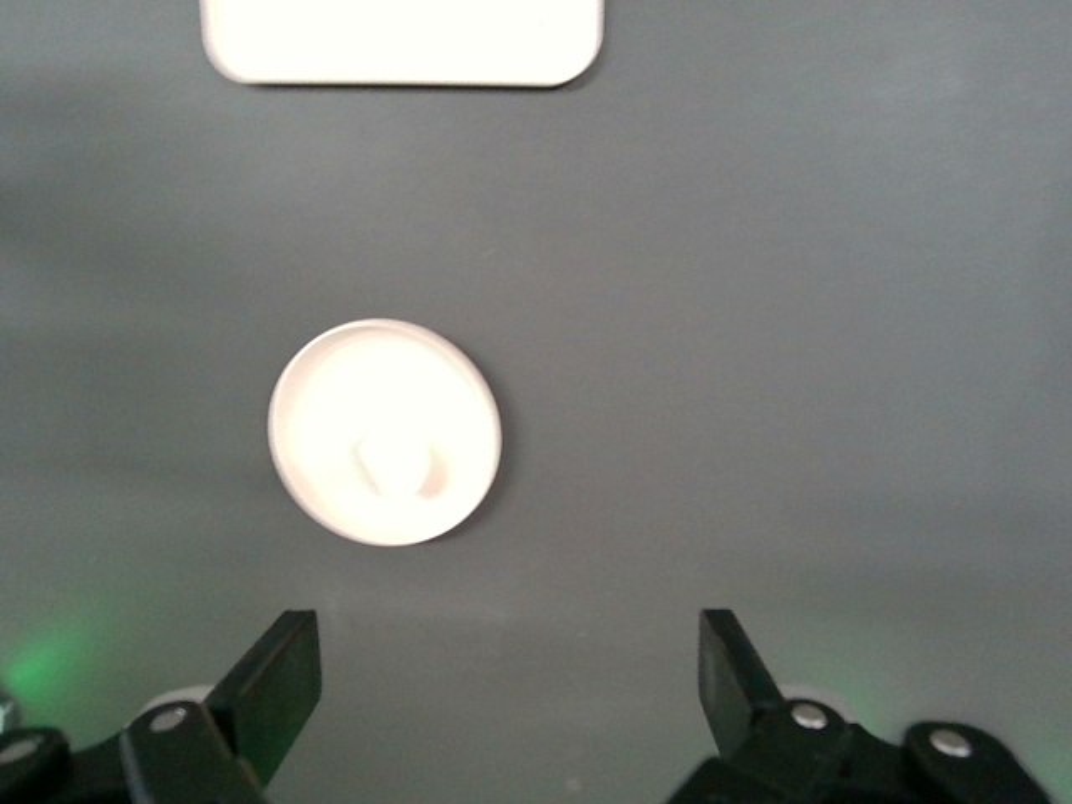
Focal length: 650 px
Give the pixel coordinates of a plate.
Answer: [327, 396]
